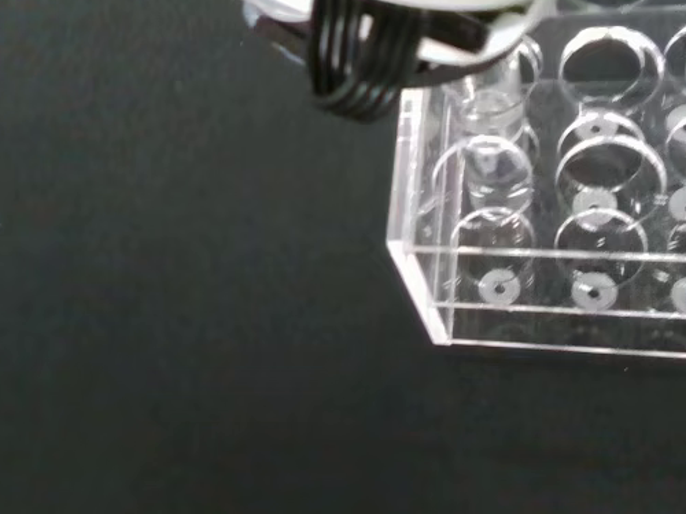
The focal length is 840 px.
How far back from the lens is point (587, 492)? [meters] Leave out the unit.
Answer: 0.208
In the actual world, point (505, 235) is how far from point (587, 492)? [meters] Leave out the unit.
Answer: 0.068
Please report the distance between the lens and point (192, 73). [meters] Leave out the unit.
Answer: 0.279
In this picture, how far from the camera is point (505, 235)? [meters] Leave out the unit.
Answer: 0.228
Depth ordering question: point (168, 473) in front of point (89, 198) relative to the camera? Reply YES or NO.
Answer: YES.
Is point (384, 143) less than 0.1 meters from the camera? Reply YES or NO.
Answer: NO.
